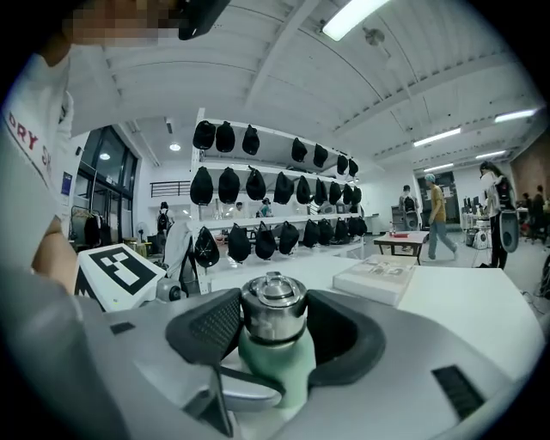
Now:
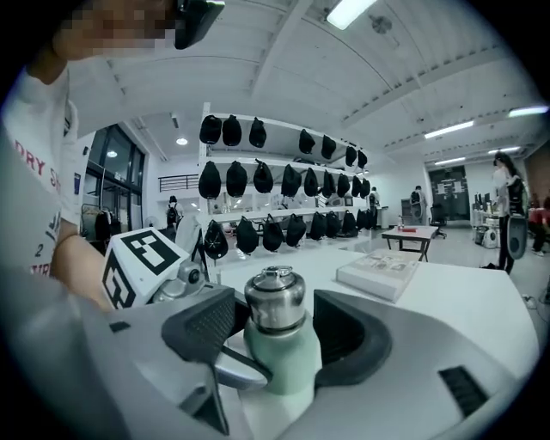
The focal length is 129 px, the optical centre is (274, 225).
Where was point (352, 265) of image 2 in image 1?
[349, 271]
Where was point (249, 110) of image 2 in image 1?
[243, 117]
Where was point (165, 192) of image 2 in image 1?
[156, 197]
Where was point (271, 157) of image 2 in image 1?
[263, 165]
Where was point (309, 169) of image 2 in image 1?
[302, 177]
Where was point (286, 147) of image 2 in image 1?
[279, 155]
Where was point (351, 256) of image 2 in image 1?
[346, 263]
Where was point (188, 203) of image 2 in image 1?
[179, 209]
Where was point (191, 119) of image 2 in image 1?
[185, 124]
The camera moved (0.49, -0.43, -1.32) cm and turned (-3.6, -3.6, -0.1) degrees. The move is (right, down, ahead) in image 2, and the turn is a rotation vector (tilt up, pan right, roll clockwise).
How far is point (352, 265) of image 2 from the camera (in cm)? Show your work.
Same point in image 1: (349, 271)
Lens distortion: too large to triangulate
Depth by eye: about 34.0 cm
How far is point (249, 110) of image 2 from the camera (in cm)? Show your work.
Same point in image 1: (243, 117)
Lens distortion: too large to triangulate
Depth by eye: about 169.6 cm
